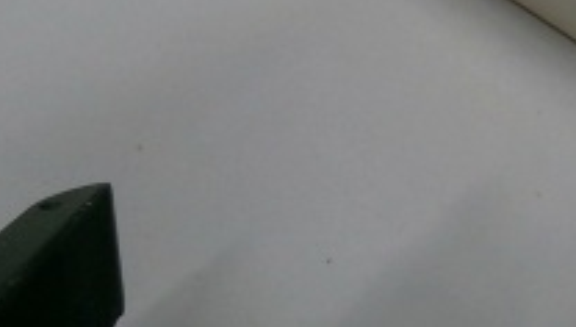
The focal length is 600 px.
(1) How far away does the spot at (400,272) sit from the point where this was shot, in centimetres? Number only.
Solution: 12.4
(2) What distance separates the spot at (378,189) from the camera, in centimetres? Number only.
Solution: 13.5
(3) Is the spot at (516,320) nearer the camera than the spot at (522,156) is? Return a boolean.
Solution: True
